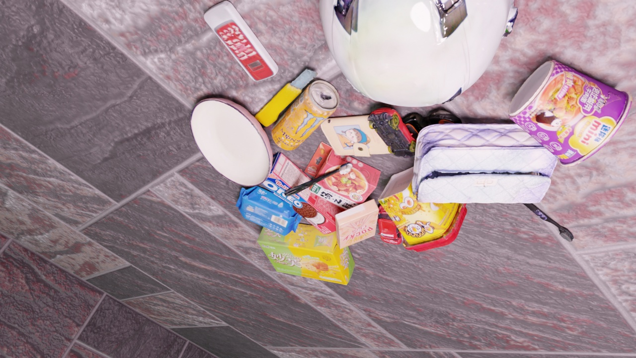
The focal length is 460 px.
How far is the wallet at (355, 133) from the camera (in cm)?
78.8
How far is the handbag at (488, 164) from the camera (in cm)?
68.2
